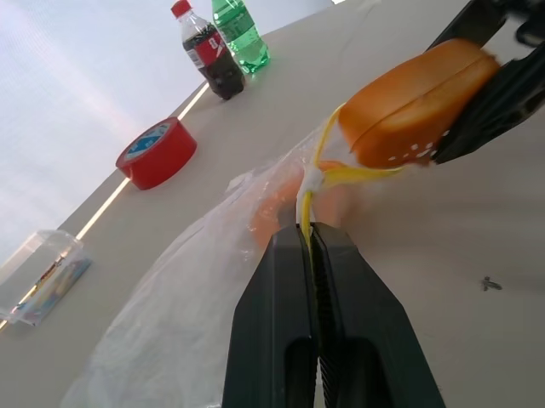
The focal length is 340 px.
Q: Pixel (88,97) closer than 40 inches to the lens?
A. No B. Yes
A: B
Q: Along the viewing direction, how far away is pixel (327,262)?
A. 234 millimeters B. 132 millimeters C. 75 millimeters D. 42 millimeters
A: C
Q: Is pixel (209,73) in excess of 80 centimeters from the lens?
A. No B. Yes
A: A
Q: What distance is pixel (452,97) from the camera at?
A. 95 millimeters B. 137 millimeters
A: B
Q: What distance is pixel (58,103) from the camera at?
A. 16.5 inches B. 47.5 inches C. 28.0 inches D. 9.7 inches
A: C
